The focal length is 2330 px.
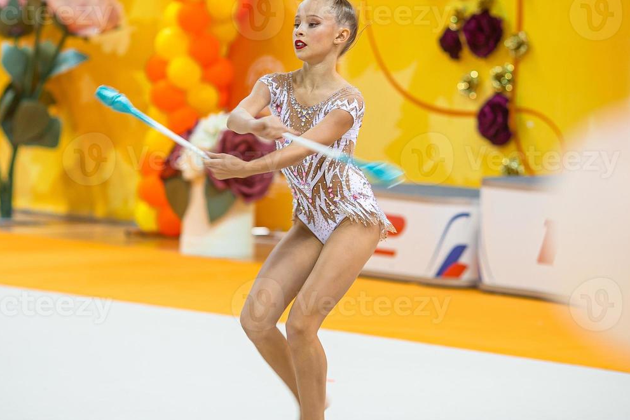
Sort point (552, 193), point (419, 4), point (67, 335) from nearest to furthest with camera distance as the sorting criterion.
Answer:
1. point (67, 335)
2. point (552, 193)
3. point (419, 4)

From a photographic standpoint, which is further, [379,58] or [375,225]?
[379,58]

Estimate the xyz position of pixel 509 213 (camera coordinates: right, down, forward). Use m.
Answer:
(0.96, 0.02, 11.44)

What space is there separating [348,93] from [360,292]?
18.2 ft

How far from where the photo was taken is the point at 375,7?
14.1m

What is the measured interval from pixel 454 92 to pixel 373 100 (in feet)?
2.67

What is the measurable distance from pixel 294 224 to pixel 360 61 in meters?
8.06

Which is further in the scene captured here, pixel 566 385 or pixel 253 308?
pixel 566 385

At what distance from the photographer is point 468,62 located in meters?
13.3

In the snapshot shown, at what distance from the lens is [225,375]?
799 cm

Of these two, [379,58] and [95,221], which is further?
[95,221]

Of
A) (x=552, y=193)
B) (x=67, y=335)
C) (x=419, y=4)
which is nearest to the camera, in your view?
(x=67, y=335)

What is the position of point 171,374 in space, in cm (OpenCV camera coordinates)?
(-49, 56, 795)

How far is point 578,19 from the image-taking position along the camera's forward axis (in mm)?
12410

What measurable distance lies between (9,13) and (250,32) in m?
1.65

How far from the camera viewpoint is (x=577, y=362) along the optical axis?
349 inches

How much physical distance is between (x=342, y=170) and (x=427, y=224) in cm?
590

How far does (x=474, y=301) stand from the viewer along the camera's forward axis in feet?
36.9

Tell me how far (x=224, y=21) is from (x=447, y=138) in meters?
1.84

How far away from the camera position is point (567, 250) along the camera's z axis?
11034mm

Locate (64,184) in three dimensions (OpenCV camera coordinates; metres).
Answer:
(-1.86, -0.19, 17.25)

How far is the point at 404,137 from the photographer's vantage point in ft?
45.5

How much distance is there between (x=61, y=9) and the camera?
15.3 metres
